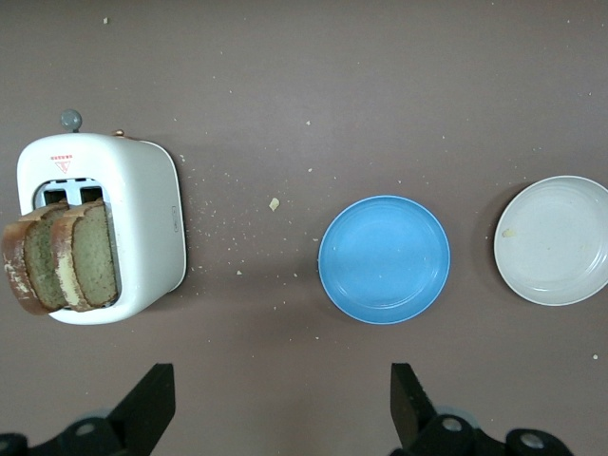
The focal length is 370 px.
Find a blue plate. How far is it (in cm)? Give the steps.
Pixel: (385, 247)
Edges: (318, 259), (449, 259)
Size in pixels = 449 − 318 = 131 px
Actual size ≈ 20.0 cm
Distance = focal length × actual size ÷ size in pixels = 370 × 20.0 ÷ 131 = 56.5 cm
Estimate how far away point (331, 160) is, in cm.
56.2
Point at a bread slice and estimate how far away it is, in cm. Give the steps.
Pixel: (26, 237)
Edges: (33, 313), (35, 210)
Size in pixels = √((35 − 33)² + (313 − 210)²) = 103 px
Actual size ≈ 10.5 cm
Distance = focal length × actual size ÷ size in pixels = 370 × 10.5 ÷ 103 = 37.7 cm
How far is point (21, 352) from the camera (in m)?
0.609
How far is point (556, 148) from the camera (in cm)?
55.6
